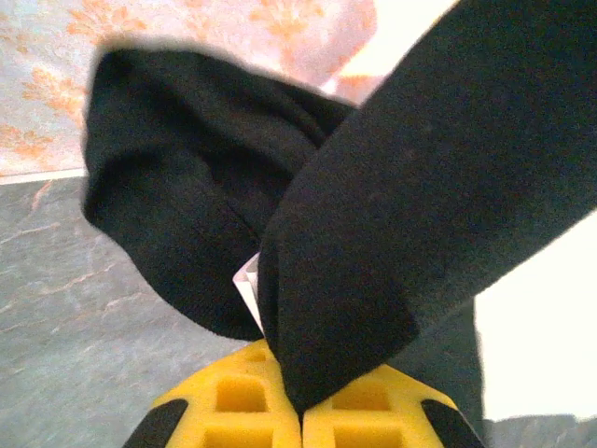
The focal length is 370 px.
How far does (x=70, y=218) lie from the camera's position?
0.390m

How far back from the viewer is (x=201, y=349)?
341 millimetres

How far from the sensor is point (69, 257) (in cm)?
37.2

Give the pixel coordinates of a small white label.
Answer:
(247, 285)

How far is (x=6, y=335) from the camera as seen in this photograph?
0.339 metres

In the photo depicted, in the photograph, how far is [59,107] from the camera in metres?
0.348

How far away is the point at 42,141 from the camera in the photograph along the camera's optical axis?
1.258ft

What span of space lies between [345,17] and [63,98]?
10.57 inches

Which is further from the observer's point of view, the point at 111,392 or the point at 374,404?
the point at 111,392

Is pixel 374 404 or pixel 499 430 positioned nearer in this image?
pixel 374 404

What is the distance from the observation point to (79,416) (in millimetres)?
315

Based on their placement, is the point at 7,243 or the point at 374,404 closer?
the point at 374,404

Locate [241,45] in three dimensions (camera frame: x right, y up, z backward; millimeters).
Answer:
(-53, 153, -316)

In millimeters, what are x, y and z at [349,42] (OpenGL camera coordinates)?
(43, 163, -332)

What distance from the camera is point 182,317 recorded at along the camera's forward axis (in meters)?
0.352

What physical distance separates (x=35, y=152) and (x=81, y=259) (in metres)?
0.134

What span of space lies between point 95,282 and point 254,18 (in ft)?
0.952

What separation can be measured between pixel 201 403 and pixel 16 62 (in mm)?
361

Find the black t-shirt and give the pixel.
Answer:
(373,234)
